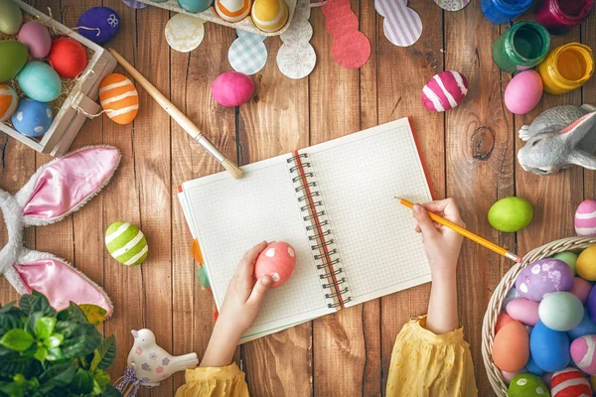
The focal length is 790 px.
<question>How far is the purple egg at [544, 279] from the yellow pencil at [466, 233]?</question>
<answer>My estimate is 0.105 m.</answer>
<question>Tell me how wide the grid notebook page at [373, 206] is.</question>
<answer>That'd be about 0.134 m.</answer>
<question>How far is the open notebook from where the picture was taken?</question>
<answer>Its depth is about 1.016 m.</answer>
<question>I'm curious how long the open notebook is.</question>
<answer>close to 0.303 m</answer>
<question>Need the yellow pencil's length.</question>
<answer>0.170 m end to end.</answer>
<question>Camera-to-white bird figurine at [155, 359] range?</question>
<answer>Its depth is about 1.015 m.</answer>
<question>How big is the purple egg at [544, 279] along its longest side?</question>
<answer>Around 0.068 m long.</answer>
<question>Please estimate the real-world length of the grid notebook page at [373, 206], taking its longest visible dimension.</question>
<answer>My estimate is 0.211 m.</answer>
